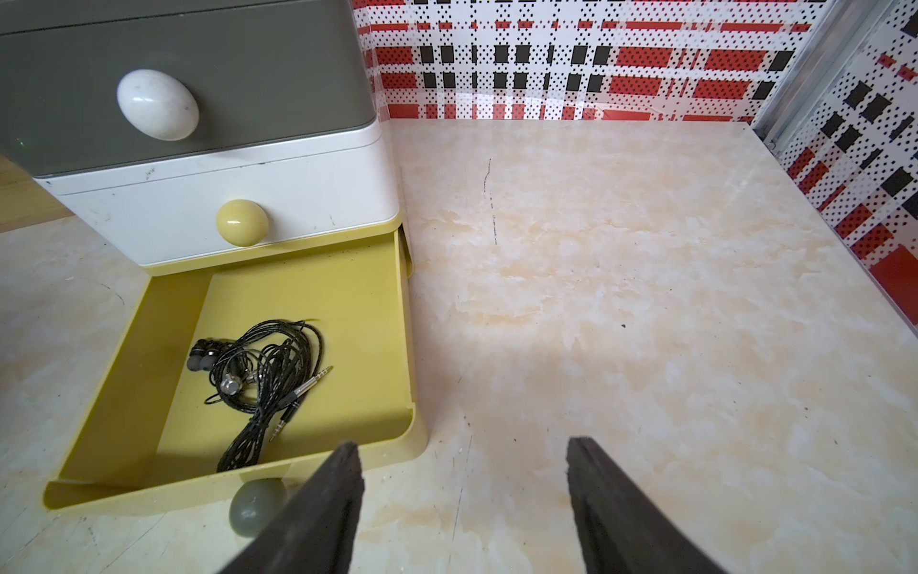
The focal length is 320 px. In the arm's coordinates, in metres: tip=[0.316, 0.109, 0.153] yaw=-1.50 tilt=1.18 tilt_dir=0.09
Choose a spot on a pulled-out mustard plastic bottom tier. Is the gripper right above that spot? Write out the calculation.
Pulled-out mustard plastic bottom tier: at (151, 443)
Going straight down, the gripper lands at: (474, 528)
Error right in the image ~ -0.232 m
Error up in the image ~ 0.042 m
Image right, in the arm's axes = (cos(yaw), sin(yaw)) = (cos(-1.50), sin(-1.50)) = (0.071, -0.997)
Image up, in the arm's axes = (-sin(yaw), cos(yaw)) = (0.997, 0.071)
Move = error right * image right + error up * image up = -0.232 * (0.071, -0.997) + 0.042 * (0.997, 0.071) = (0.025, 0.234) m
New position = tip + move = (0.316, 0.109) + (0.025, 0.234) = (0.341, 0.343) m
Length of the move = sqrt(0.025**2 + 0.234**2) = 0.235 m
Lined up (within 0.02 m)? 0.235 >= 0.02, so no
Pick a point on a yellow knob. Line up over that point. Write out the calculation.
Yellow knob: at (240, 216)
Going straight down, the gripper lands at: (474, 528)
Error right in the image ~ -0.146 m
Error up in the image ~ 0.138 m
Image right, in the arm's axes = (cos(yaw), sin(yaw)) = (cos(-1.50), sin(-1.50)) = (0.071, -0.997)
Image up, in the arm's axes = (-sin(yaw), cos(yaw)) = (0.997, 0.071)
Move = error right * image right + error up * image up = -0.146 * (0.071, -0.997) + 0.138 * (0.997, 0.071) = (0.127, 0.155) m
New position = tip + move = (0.316, 0.109) + (0.127, 0.155) = (0.443, 0.264) m
Length of the move = sqrt(0.127**2 + 0.155**2) = 0.200 m
Lined up already (within 0.02 m)? 0.200 >= 0.02, so no
